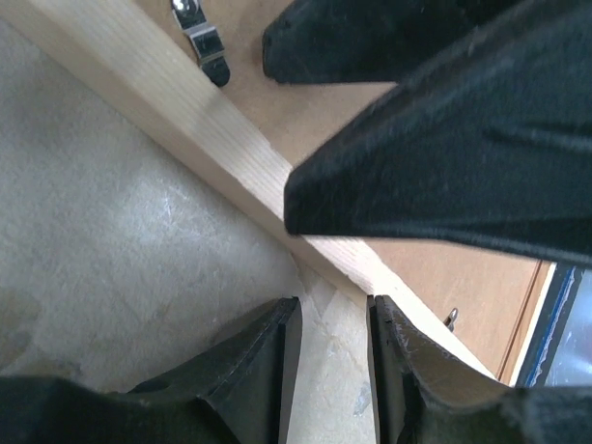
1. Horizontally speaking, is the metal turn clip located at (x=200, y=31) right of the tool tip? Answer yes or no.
no
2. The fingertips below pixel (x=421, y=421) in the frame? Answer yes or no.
No.
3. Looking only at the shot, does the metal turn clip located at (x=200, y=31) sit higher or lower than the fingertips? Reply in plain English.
The metal turn clip located at (x=200, y=31) is higher in the shot.
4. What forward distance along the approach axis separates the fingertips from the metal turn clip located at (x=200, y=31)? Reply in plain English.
The gripper's remaining advance to be level with the metal turn clip located at (x=200, y=31) is 0.024 metres.
